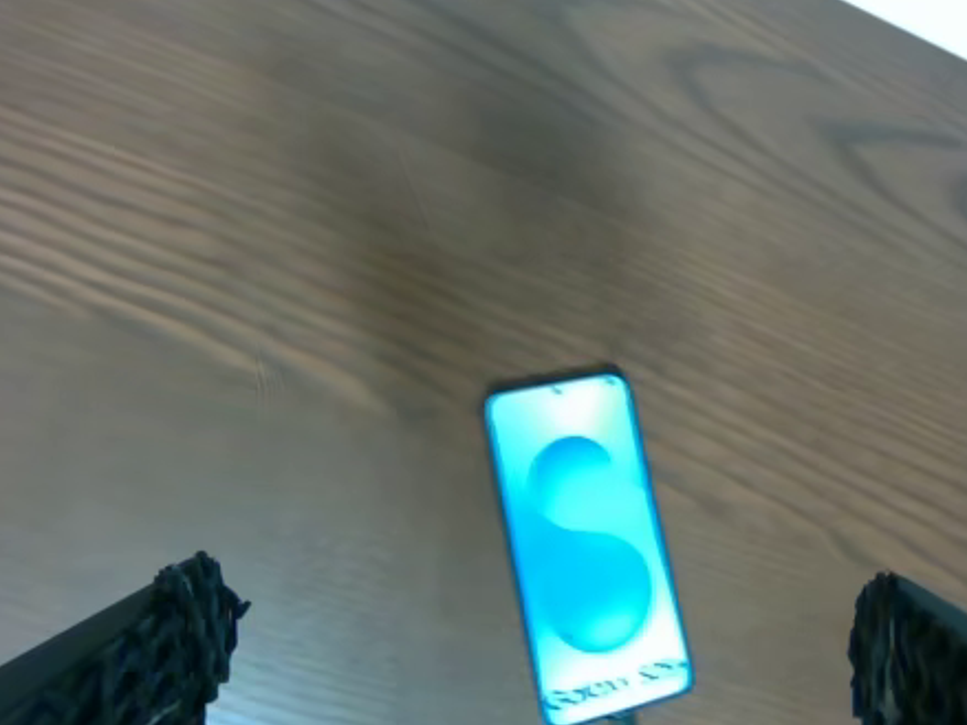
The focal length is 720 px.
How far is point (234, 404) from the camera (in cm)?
32.1
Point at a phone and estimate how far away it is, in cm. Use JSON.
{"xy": [609, 648], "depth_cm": 33.1}
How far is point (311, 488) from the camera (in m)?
0.32
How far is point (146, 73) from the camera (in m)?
0.34
